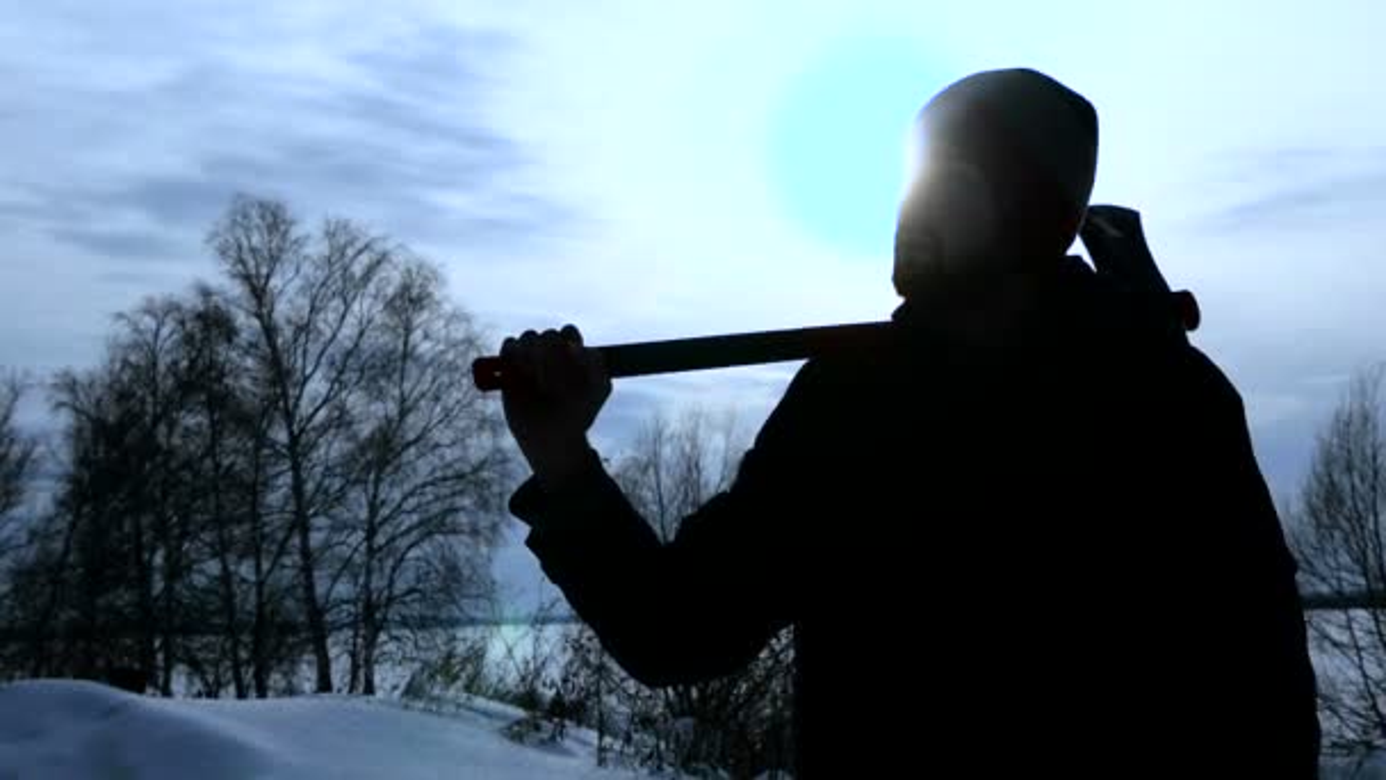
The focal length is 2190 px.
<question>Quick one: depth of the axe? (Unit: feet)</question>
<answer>7.7 feet</answer>
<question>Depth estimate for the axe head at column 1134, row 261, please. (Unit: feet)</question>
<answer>7.8 feet</answer>
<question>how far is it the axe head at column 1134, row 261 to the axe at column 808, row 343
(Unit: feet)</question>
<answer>1.2 feet</answer>
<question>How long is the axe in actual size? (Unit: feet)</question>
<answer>2.5 feet</answer>
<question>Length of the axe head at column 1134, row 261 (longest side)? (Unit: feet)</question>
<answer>0.6 feet</answer>
